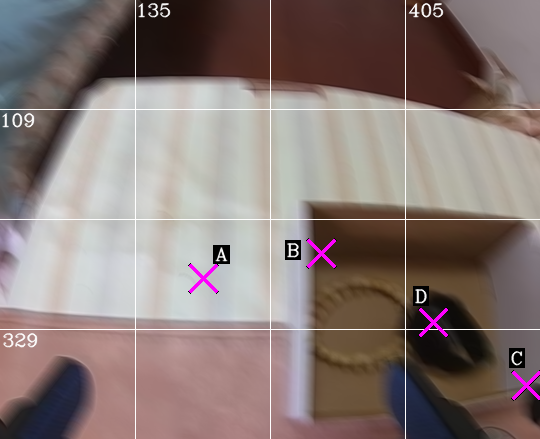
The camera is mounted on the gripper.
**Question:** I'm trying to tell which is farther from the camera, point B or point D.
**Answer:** Point B

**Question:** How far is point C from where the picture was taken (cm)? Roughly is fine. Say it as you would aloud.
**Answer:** Nineteen centimetres

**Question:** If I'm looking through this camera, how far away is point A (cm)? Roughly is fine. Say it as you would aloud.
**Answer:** Twenty-six centimetres

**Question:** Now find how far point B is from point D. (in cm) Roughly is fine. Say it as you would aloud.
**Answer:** Nine centimetres

